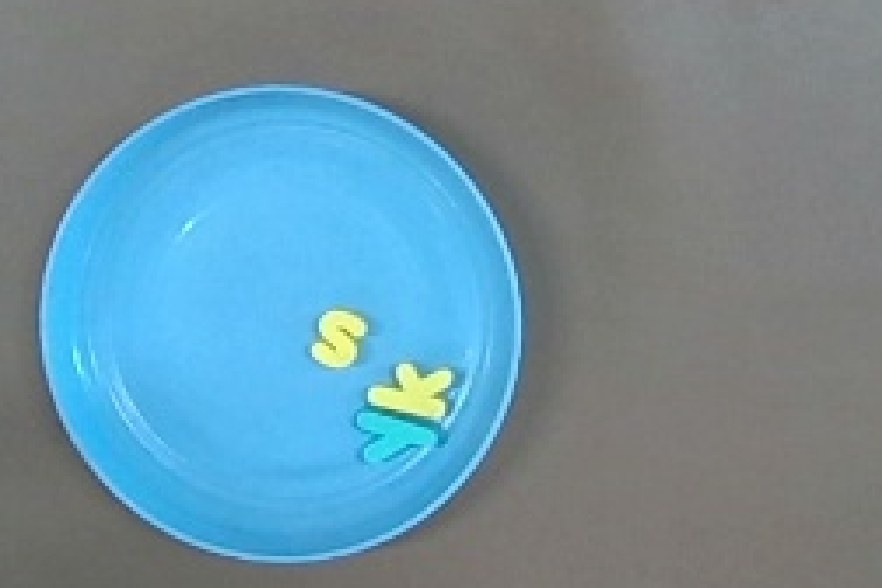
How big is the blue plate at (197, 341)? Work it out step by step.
Real span ~ 19.7 cm
Edges: (40, 323), (523, 323)
Apparent span = 523 - 40 = 483 px
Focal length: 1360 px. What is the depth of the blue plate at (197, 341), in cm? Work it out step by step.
Depth = focal length * real span / apparent span = 1360 * 19.7 / 483 = 55.5 cm
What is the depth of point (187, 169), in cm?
56.4
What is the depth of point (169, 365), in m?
0.575
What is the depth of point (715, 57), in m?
0.569
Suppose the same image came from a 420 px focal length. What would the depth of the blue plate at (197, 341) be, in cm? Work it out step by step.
Depth = focal length * real span / apparent span = 420 * 19.7 / 483 = 17.1 cm
